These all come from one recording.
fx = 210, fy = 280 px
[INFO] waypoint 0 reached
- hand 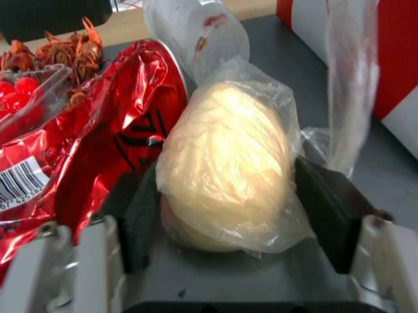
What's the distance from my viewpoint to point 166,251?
about 0.14 meters

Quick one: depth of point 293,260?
about 0.12 meters

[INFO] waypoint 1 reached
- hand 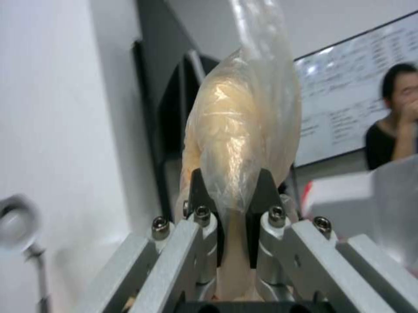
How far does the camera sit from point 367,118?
about 2.15 meters

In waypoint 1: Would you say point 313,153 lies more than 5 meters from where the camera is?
nope

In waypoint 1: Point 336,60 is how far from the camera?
about 2.20 meters

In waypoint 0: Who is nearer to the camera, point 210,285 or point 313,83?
point 210,285

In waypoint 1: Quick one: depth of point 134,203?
about 0.85 meters

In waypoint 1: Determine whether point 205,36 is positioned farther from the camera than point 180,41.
yep

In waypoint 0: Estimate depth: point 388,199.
about 0.13 meters

